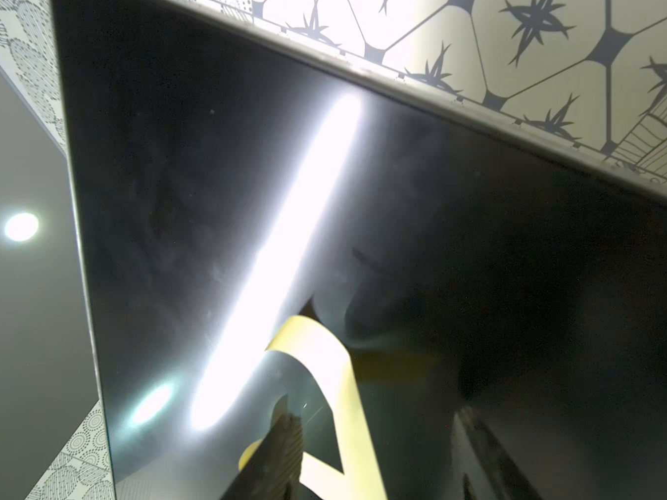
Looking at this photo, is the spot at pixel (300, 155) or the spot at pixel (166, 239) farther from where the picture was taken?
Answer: the spot at pixel (166, 239)
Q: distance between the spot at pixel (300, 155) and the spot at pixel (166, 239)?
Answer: 6.2 centimetres
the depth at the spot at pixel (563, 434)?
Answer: 9.0 centimetres
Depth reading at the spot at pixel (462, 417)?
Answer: 8.9 centimetres
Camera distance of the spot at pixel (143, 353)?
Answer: 16.0 centimetres
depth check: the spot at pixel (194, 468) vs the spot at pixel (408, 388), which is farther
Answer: the spot at pixel (194, 468)
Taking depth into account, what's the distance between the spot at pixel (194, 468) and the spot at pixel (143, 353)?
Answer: 6.9 centimetres
